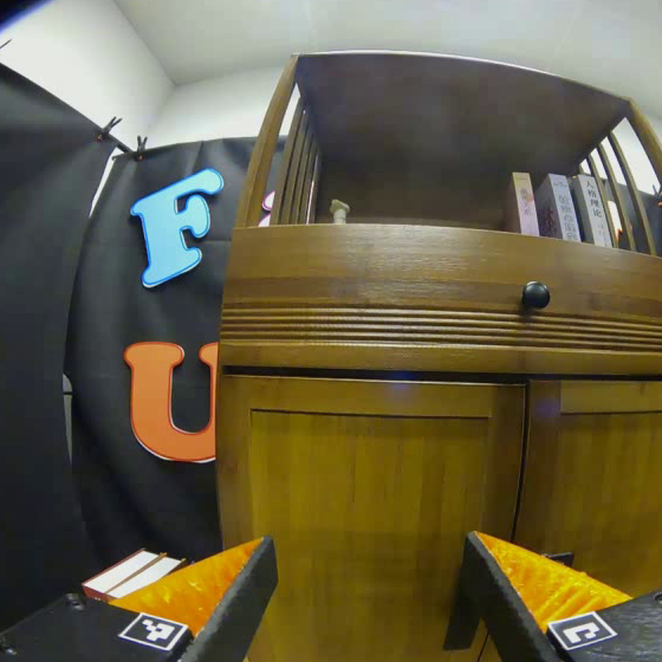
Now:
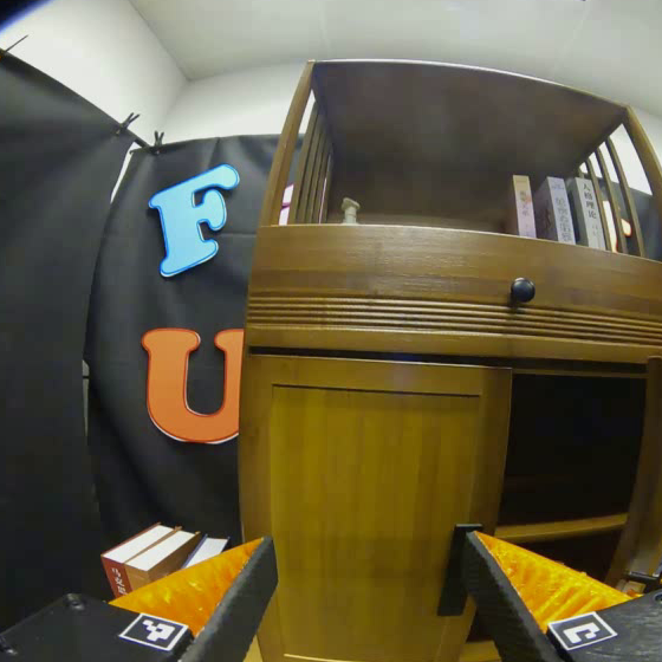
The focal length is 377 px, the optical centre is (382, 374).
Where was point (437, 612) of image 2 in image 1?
[445, 647]
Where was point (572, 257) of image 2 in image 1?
[587, 257]
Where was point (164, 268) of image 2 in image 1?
[147, 279]
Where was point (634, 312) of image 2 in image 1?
[653, 317]
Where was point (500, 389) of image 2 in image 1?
[511, 406]
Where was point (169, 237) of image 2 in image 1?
[151, 245]
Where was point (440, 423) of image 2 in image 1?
[443, 449]
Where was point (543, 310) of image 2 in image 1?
[557, 317]
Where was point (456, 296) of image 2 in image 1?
[459, 303]
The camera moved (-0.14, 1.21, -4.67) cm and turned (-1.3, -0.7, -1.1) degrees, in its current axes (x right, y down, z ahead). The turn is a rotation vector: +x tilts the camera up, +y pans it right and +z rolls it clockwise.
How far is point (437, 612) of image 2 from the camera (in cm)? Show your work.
Match in image 1: (445, 647)
Lens distortion: too large to triangulate
Depth by eye ≈ 36.3 cm
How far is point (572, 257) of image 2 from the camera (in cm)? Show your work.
Match in image 1: (587, 257)
Lens distortion: too large to triangulate
Depth by eye ≈ 35.5 cm
